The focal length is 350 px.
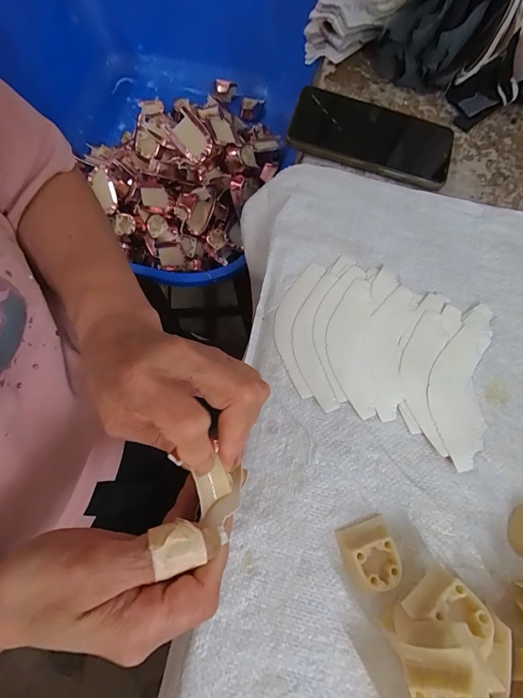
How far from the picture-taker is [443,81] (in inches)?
15.06

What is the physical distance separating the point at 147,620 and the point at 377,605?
0.176 metres

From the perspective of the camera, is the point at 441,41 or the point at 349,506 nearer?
the point at 349,506

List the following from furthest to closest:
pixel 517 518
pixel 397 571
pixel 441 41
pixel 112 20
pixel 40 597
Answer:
pixel 112 20, pixel 441 41, pixel 517 518, pixel 397 571, pixel 40 597

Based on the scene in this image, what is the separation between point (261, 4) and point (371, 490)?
0.771 meters

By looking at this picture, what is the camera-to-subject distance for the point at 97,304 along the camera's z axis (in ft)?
0.751

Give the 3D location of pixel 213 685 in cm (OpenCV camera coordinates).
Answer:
(-3.1, 21.9, 23.1)

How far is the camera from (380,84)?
0.391 metres

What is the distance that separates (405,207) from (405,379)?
0.170 m

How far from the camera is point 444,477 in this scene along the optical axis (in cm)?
27.4

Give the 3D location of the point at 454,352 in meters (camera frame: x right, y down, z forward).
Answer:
(0.164, 0.003, 0.301)

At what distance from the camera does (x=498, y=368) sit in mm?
303

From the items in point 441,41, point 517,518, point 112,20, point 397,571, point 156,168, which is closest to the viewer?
point 397,571

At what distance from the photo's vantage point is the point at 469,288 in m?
0.322

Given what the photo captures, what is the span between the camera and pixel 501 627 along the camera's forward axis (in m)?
0.220

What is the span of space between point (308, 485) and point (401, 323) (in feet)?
0.511

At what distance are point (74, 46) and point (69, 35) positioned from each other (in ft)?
0.052

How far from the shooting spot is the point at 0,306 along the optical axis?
19.7cm

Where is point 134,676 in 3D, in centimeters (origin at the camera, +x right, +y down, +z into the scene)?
(-30.0, 77.0, 83.4)

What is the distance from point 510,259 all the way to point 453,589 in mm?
284

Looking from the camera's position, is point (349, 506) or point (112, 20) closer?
point (349, 506)

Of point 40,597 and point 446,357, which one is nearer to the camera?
point 40,597

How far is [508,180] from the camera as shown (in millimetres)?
367
